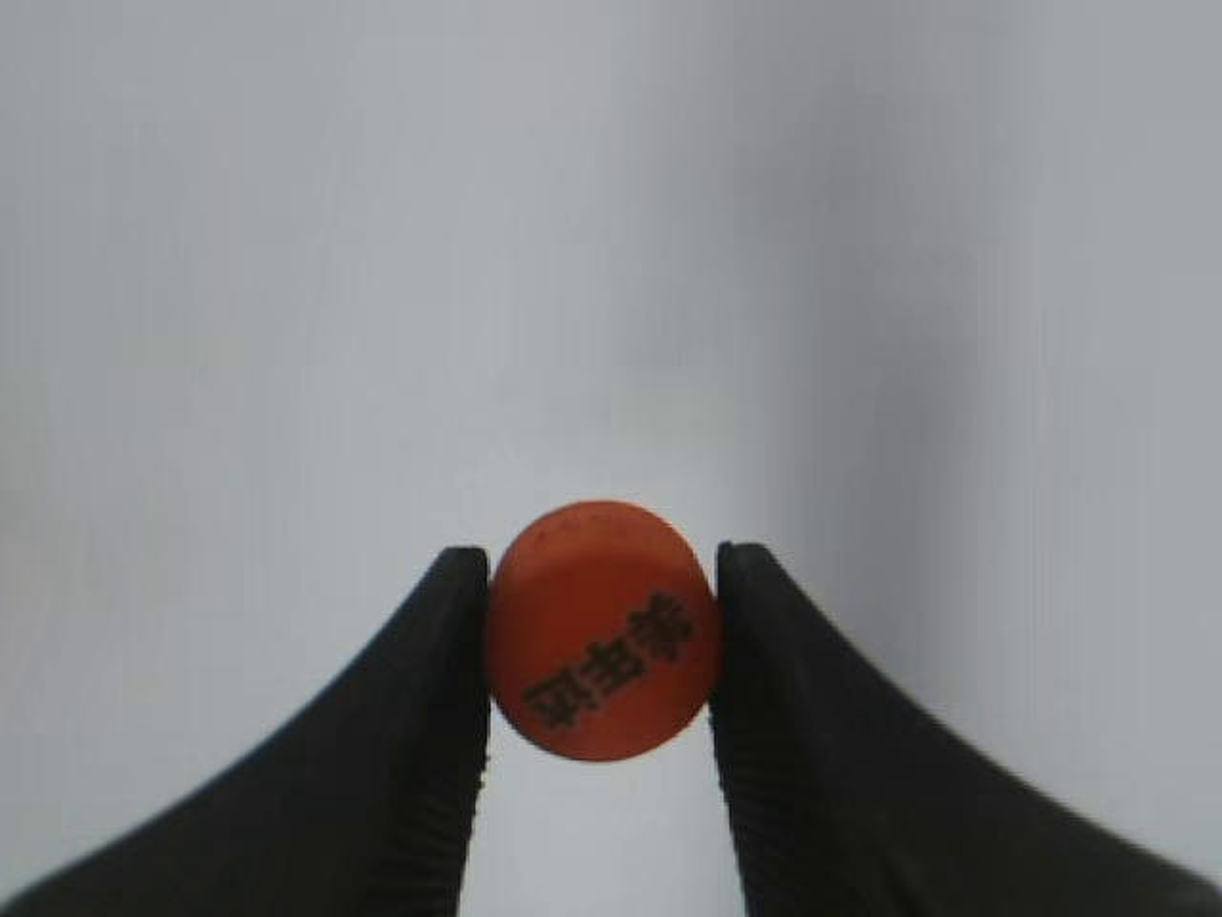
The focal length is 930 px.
The cap seen at <602, 631> measures 2.7 cm across.
The photo places the cap seen at <602, 631> at a depth of 10.6 cm.
